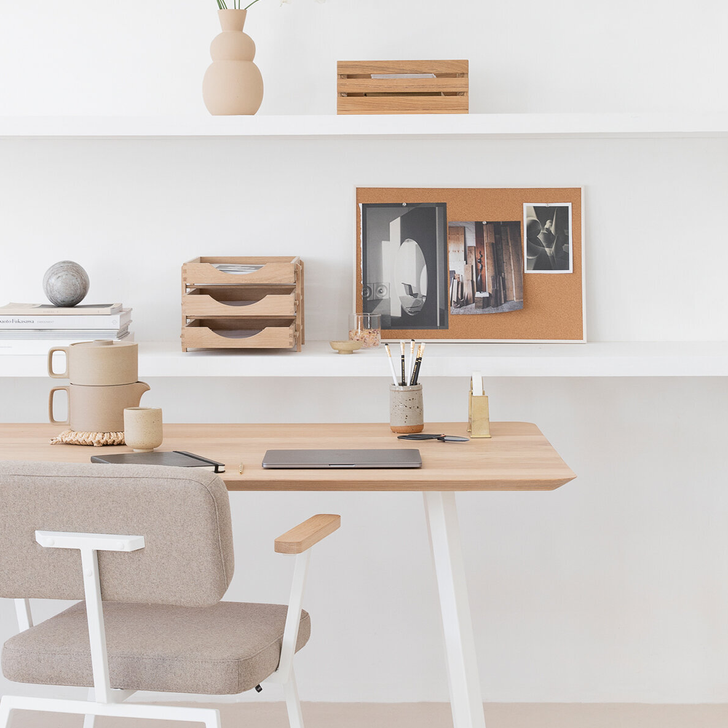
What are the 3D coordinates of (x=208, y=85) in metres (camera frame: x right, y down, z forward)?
(-0.37, -0.66, 2.61)

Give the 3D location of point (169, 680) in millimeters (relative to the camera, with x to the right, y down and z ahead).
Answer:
(-324, 527, 1783)

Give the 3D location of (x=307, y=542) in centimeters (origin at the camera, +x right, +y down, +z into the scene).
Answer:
(-9, 29, 179)

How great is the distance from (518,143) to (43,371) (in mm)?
1341

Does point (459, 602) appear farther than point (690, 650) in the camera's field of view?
No

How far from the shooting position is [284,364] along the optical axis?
2.58 m

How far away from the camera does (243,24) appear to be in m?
2.73

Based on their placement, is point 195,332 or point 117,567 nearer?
point 117,567

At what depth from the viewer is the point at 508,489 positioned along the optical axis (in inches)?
77.4

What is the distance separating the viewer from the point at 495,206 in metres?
2.88

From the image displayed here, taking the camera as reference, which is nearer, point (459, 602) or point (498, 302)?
point (459, 602)

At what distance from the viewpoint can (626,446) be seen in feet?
9.66

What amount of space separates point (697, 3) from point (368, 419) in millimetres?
1352

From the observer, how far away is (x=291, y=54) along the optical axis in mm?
2828

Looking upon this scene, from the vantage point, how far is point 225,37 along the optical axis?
8.59 ft

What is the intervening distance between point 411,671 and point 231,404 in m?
0.88

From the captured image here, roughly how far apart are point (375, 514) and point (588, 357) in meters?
0.74

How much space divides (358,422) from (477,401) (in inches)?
23.2

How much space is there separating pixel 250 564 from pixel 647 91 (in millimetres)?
1622

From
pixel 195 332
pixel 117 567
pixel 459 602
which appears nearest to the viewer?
pixel 117 567

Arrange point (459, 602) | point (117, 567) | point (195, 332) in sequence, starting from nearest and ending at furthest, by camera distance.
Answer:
1. point (117, 567)
2. point (459, 602)
3. point (195, 332)

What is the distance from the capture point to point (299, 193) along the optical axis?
288 centimetres

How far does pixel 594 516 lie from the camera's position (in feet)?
9.71
